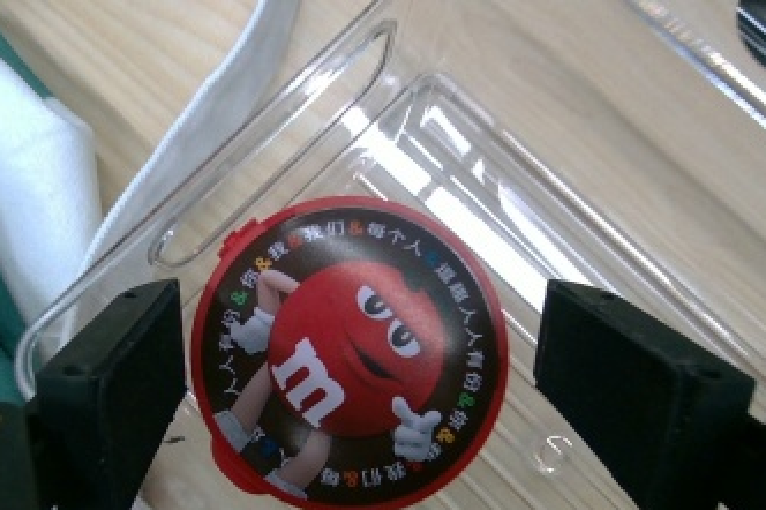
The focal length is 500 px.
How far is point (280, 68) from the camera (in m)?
0.194
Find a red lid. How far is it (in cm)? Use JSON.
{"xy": [351, 363], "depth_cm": 8.4}
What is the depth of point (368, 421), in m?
0.097
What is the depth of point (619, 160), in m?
0.186
